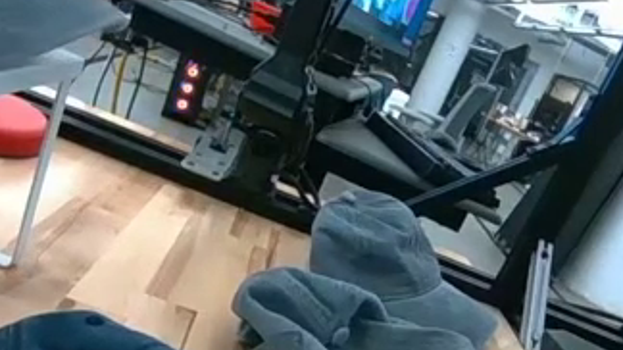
I need the actual distance from the surface at (16, 150) to the crumpled cap at (391, 337), not the on-screen one. Use millimeters. -> Approximately 427 mm.
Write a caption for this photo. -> Several caps lie in front of a black metal frame, with a cluttered workspace behind it.
What's the distance to the surface at (200, 243) from the camera position? Use millimeters. -> Looks like 665 mm.
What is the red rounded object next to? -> The red rounded object is next to a thin metal leg at the left.
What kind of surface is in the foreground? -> A light wooden surface
Estimate how far from the lens the surface at (6, 77) is. Use millimeters. -> Around 324 mm.
